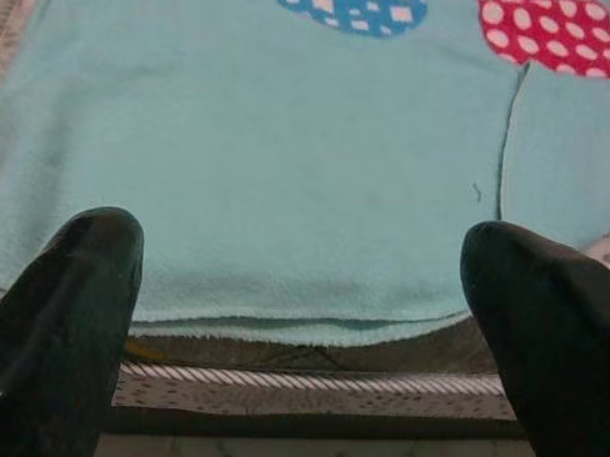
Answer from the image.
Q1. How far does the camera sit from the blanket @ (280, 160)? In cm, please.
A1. 27.8 cm

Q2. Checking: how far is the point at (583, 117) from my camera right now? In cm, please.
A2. 37.2 cm

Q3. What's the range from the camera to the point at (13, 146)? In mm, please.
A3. 239 mm

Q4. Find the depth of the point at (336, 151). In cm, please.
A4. 29.3 cm

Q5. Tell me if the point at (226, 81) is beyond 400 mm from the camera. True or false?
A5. false

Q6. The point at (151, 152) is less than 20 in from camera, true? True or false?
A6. true

